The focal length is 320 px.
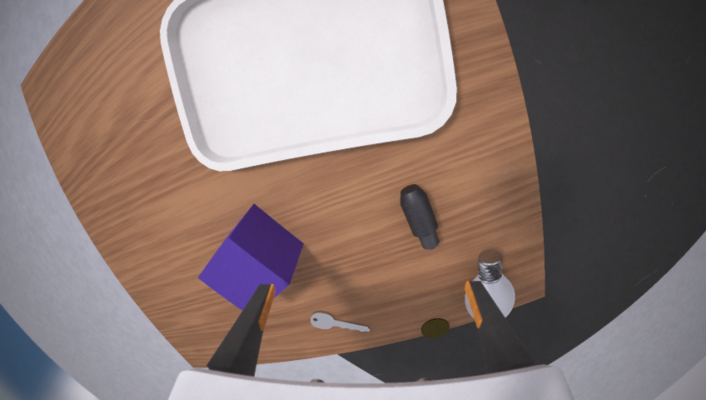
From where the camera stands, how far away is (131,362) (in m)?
1.75

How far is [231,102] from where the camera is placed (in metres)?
0.18

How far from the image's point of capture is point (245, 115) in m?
0.18

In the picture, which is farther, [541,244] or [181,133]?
[541,244]

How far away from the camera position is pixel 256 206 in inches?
8.20

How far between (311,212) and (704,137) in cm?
36.3

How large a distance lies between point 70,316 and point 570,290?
2892 millimetres

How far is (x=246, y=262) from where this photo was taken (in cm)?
17.4

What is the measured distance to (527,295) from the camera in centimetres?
23.1

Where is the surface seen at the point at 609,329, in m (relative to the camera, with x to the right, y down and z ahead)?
(1.535, 0.774, 1.331)

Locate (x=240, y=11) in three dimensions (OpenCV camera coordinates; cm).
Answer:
(-6.5, -10.9, 15.2)

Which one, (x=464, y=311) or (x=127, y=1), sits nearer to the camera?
(x=127, y=1)

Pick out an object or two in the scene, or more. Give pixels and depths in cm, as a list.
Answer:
- key (330, 321): 24.8 cm
- block (252, 258): 17.2 cm
- coin (435, 328): 24.8 cm
- plug (420, 216): 18.5 cm
- bulb (494, 282): 19.3 cm
- tray (305, 75): 16.8 cm

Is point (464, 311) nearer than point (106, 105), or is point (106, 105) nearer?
point (106, 105)

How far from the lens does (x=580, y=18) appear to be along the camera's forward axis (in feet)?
0.46

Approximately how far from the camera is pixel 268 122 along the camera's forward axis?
0.593ft

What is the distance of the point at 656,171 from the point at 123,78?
422 millimetres

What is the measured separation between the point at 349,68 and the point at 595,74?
163mm
